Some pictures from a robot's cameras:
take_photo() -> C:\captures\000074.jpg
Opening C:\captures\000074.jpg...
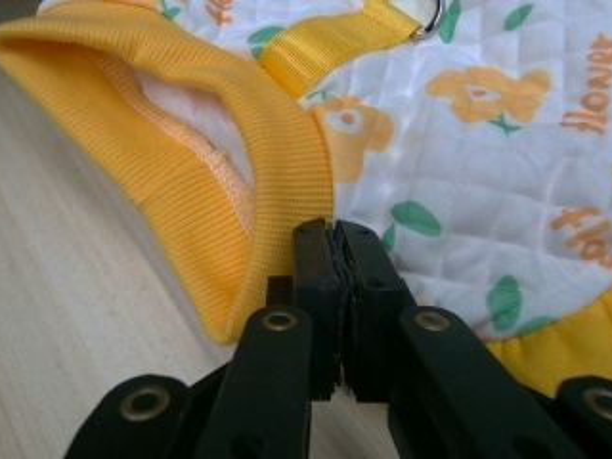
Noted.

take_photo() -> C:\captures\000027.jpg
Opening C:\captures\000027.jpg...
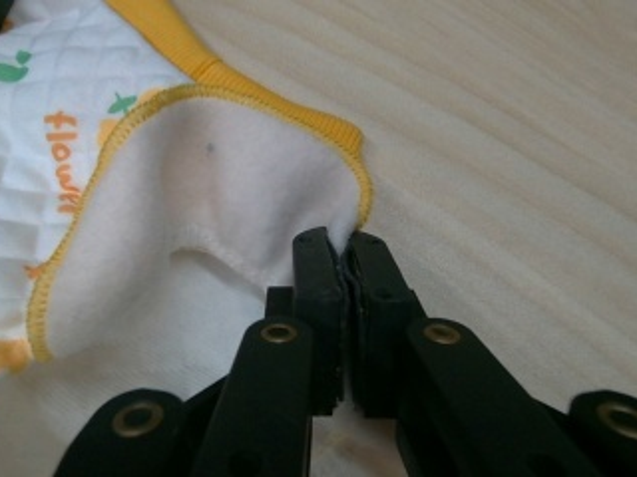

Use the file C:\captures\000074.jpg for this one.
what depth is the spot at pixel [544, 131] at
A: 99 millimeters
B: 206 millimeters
A
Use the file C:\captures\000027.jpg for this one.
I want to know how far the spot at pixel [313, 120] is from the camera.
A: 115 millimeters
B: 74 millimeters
A
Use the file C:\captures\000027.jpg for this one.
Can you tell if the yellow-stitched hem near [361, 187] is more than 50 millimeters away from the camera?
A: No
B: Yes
B
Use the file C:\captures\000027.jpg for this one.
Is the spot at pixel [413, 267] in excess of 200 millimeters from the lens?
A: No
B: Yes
A
